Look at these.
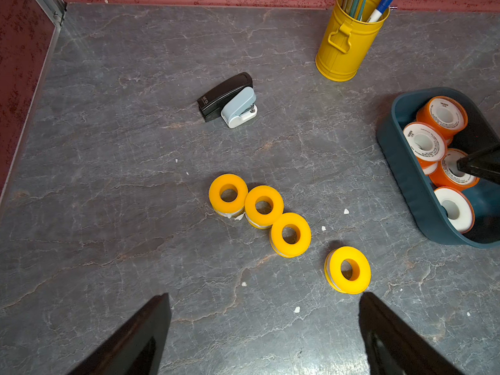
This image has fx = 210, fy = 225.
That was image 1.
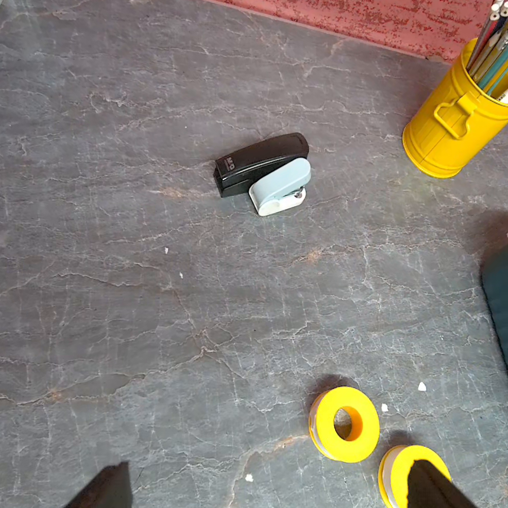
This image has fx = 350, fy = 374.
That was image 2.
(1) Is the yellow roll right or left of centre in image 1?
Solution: right
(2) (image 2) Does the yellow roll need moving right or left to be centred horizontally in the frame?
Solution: left
